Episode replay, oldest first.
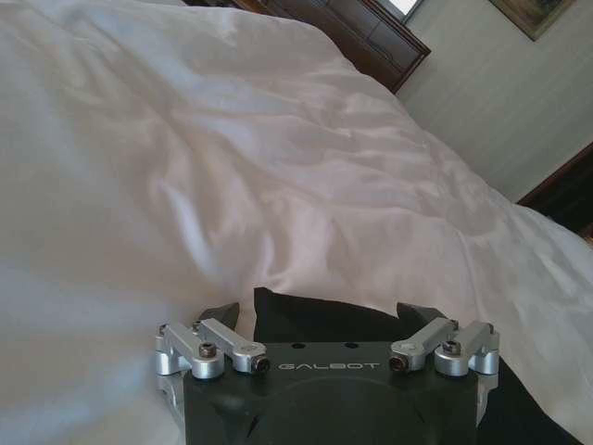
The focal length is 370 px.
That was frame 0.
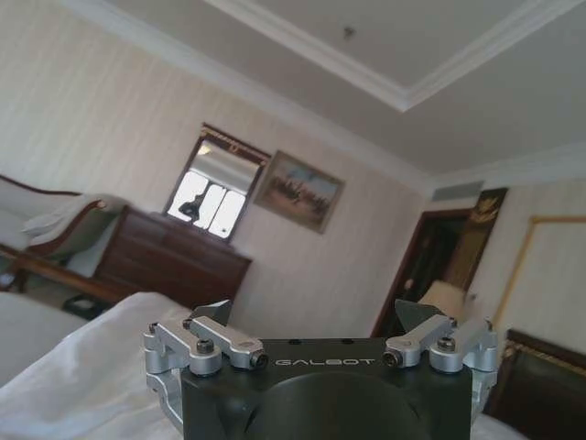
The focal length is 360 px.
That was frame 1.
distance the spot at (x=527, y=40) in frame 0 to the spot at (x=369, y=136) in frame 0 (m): 2.972
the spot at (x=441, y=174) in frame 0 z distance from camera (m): 0.748
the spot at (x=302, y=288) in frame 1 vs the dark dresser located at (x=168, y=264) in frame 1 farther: spot at (x=302, y=288) in frame 1
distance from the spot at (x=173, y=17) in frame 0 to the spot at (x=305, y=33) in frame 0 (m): 0.642
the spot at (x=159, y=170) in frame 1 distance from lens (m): 3.480
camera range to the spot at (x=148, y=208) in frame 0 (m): 0.191
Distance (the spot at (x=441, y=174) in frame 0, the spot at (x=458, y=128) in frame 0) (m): 2.723
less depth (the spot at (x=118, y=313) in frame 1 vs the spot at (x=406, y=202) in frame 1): spot at (x=118, y=313) in frame 1
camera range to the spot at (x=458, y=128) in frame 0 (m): 3.135
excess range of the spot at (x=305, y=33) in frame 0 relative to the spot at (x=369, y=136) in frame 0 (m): 0.321
